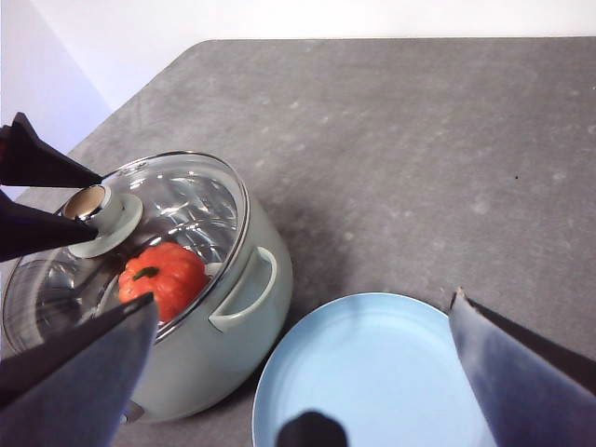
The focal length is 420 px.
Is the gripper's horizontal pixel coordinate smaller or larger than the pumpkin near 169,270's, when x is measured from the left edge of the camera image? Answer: larger
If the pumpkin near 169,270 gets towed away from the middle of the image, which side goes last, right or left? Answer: right
